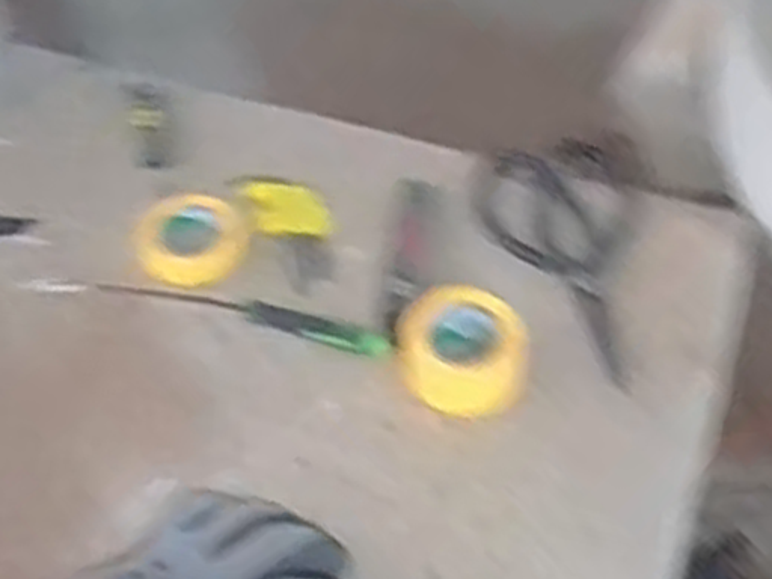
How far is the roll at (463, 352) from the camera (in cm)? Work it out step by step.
Opposite edges: (463, 284), (463, 420)
Real size ≈ 7.9 cm
Size in the image = 420 - 284 = 136 px
Focal length ≈ 1210 px
Distance from the camera = focal length × real size / size in the image = 1210 × 7.9 / 136 = 70.3 cm
